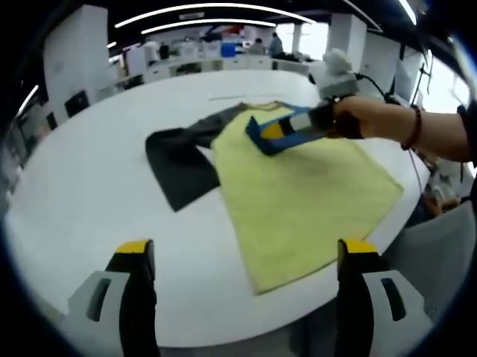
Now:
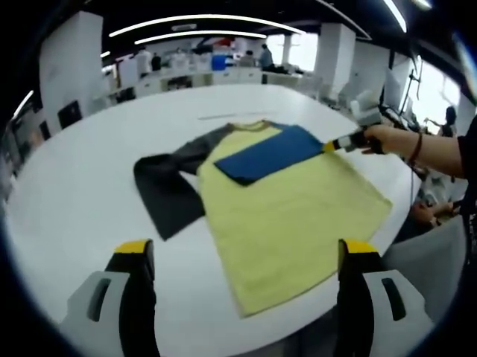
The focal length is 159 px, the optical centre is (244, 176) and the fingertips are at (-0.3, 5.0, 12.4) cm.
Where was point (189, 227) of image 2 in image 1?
[202, 198]
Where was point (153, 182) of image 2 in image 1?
[167, 154]
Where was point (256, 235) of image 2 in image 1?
[270, 207]
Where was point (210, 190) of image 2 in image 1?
[225, 162]
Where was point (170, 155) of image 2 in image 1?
[184, 130]
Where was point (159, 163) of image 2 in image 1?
[173, 136]
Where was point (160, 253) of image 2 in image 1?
[171, 225]
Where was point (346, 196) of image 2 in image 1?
[356, 176]
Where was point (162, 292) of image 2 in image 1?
[172, 268]
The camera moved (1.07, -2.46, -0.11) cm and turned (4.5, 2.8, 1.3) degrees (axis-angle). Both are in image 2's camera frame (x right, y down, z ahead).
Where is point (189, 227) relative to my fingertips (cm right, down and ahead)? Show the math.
Match in image 1: (202, 198)
Lens distortion: too large to triangulate
Estimated depth ≈ 21.4 cm
Right of the camera ≈ -8.1 cm
Down from the camera ≈ 7.4 cm
Offset = (right, down, depth) − fingertips = (-8.1, 7.4, 21.4) − (-0.3, 5.0, 12.4) = (-7.8, 2.4, 9.0) cm
Would closing now pinch that exact spot? no
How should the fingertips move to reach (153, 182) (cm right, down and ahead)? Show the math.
Match in image 1: (167, 154)
Lens distortion: too large to triangulate
Estimated depth ≈ 25.7 cm
Right of the camera ≈ -16.6 cm
Down from the camera ≈ 1.1 cm
Offset = (right, down, depth) − fingertips = (-16.6, 1.1, 25.7) − (-0.3, 5.0, 12.4) = (-16.3, -3.9, 13.3) cm
Would closing now pinch that exact spot? no
